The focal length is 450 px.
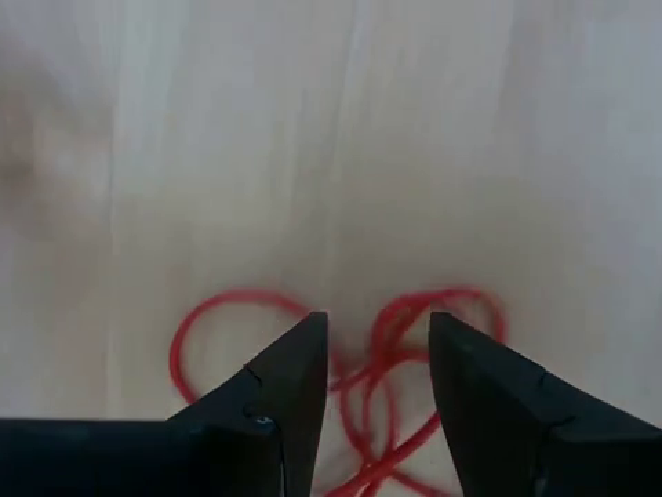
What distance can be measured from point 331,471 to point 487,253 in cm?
7.4

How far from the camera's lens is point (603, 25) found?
10.5 centimetres

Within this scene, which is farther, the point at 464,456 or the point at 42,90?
the point at 42,90

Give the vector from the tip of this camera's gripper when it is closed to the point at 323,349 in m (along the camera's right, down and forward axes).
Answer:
(-0.010, 0.000, -0.018)

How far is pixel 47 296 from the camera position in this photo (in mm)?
118

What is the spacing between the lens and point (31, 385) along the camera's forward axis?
122 mm

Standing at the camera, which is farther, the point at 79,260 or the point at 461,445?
the point at 79,260

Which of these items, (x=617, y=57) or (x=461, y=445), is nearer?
(x=461, y=445)

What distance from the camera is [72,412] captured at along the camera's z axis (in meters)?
0.123

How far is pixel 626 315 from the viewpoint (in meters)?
0.115

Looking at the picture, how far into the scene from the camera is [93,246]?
0.378 feet

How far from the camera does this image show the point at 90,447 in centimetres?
3.4

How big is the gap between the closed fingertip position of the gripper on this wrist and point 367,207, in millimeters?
31

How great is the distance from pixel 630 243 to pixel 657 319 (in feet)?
0.071

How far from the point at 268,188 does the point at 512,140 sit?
0.061 m

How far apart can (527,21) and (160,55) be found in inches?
3.44

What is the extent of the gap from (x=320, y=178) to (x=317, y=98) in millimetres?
19

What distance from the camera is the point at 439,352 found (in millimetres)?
82

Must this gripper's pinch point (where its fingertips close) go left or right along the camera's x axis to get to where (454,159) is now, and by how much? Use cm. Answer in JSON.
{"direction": "right", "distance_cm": 2.2}

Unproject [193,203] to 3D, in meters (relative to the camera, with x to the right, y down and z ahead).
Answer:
(-0.035, -0.011, 0.113)

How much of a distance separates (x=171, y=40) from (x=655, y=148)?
12.0 centimetres

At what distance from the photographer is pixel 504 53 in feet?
0.348

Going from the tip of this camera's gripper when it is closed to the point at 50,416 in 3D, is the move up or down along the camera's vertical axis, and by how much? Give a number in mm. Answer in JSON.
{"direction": "down", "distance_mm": 27}

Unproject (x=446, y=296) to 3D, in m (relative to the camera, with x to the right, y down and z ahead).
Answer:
(0.030, 0.012, 0.115)

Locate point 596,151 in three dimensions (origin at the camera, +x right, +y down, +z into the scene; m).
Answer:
(0.064, -0.024, 0.109)
